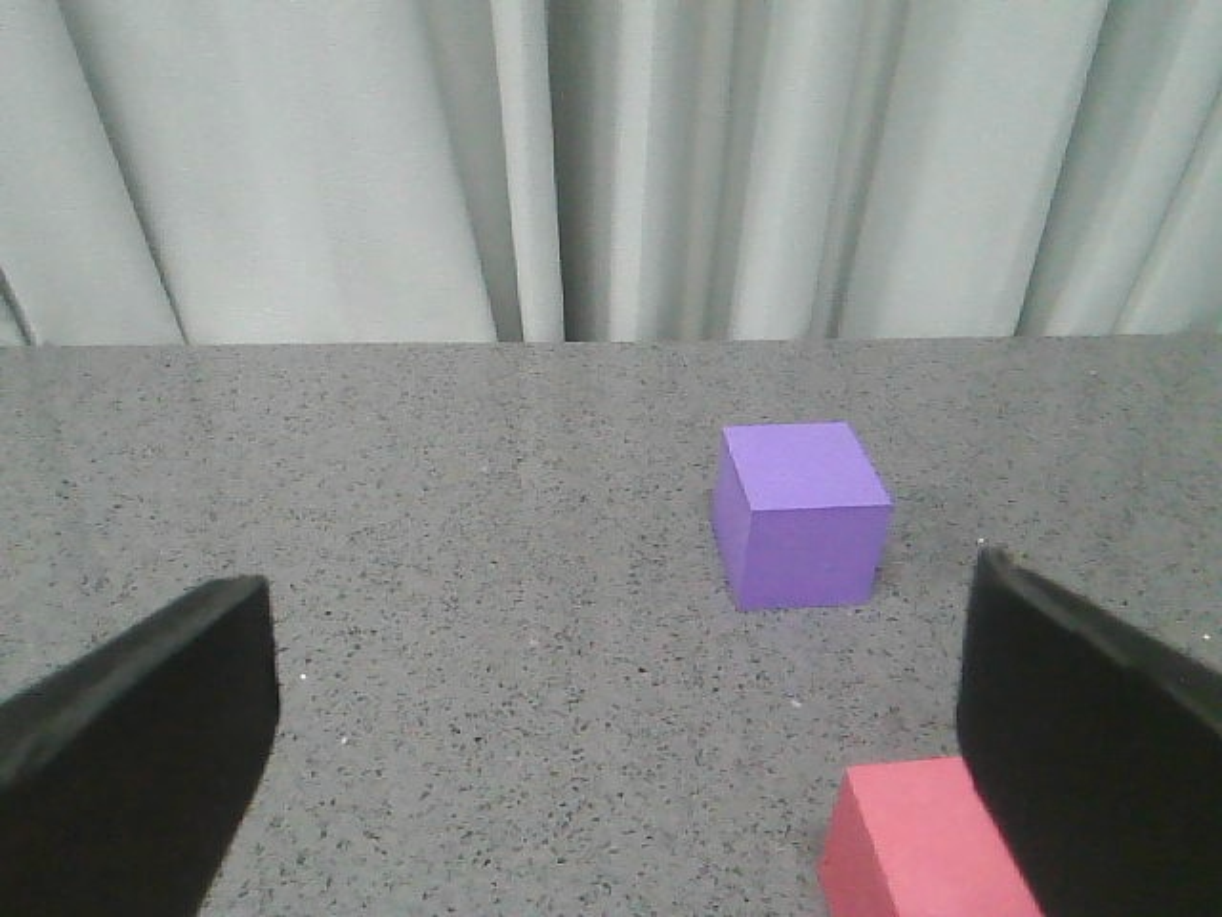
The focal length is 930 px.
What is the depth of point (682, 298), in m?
0.648
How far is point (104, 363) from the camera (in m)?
0.576
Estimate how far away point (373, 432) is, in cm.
52.7
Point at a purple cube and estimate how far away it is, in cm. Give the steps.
Pixel: (799, 497)
Edge pixels: (798, 425), (805, 605)
Span in the image = sqrt((805 - 798)^2 + (605 - 425)^2) = 180 px
Physical span ≈ 8.1 cm
Depth = focal length * physical span / span in the image = 930 * 8.1 / 180 = 41.9 cm
